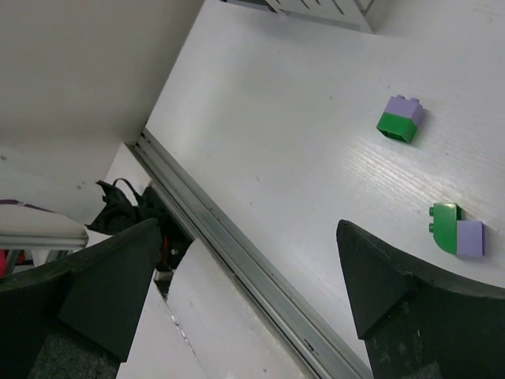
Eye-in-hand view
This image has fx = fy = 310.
Would the green lego at (x=395, y=126) have to move leftward in the picture to reach its centre? -> Yes
Would the lavender brick at (x=470, y=230) be on the right or left hand side of a person facing the camera head-on? -> Left
If this image loads line by line from the top down, which of the green lego at (x=395, y=126) or the lavender brick at (x=470, y=230) appears on screen first? -> The green lego
